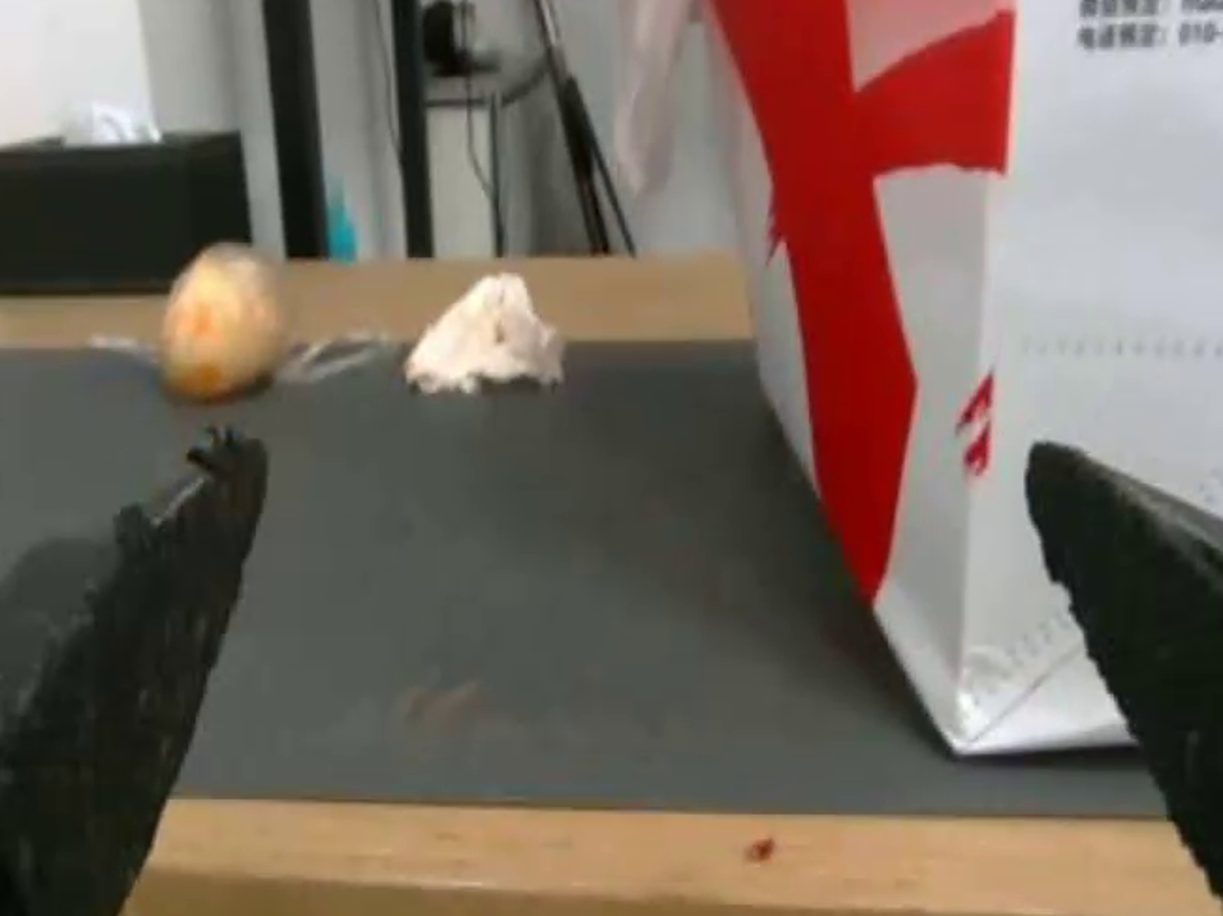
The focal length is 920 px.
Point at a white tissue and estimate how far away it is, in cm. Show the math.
Location: (488, 339)
Edge pixels: (422, 339), (552, 327)
Size in the image = √((552 - 422)² + (339 - 327)²) = 131 px
True size ≈ 8.5 cm
Distance = focal length · true size / size in the image = 920 · 8.5 / 131 = 59.7 cm
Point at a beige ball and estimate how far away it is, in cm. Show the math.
Location: (224, 339)
Edge pixels: (162, 321), (286, 321)
Size in the image = 286 - 162 = 124 px
True size ≈ 7.3 cm
Distance = focal length · true size / size in the image = 920 · 7.3 / 124 = 54.2 cm
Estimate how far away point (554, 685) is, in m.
0.327
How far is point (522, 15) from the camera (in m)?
2.967
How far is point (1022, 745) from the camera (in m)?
0.287
